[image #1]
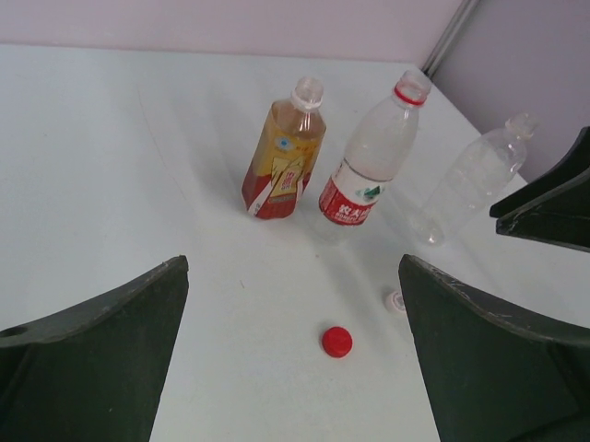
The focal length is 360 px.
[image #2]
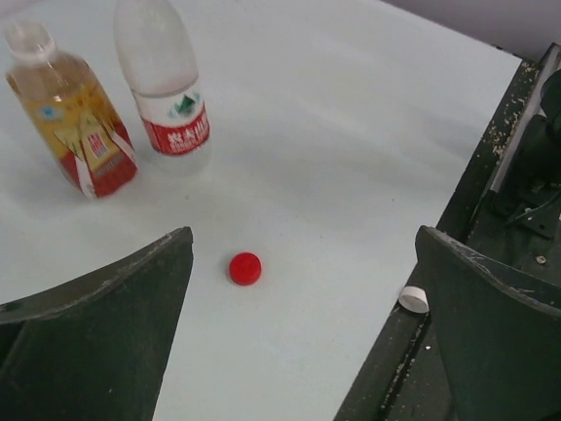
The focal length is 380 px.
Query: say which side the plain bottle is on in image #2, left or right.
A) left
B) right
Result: A
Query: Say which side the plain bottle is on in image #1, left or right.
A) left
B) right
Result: B
